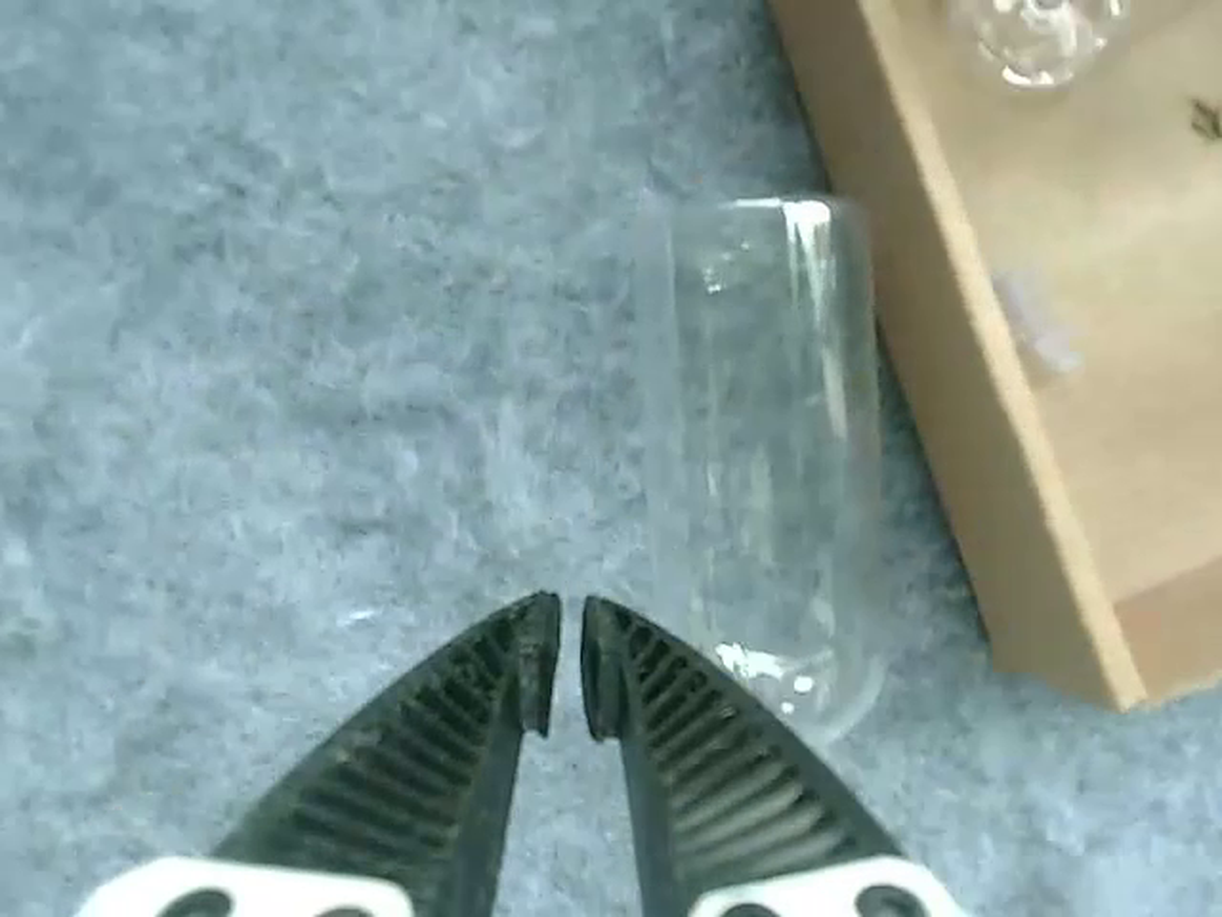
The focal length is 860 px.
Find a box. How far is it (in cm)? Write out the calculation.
Position in the image: (1079, 476)
Endpoints: (996, 81), (996, 663)
Size in pixels = 663 - 81 = 582 px
Physical size ~ 12.1 cm
Distance from the camera = focal length * physical size / size in pixels = 860 * 12.1 / 582 = 17.9 cm
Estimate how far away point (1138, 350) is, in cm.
18.2
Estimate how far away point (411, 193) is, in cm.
17.2
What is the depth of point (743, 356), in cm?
17.6
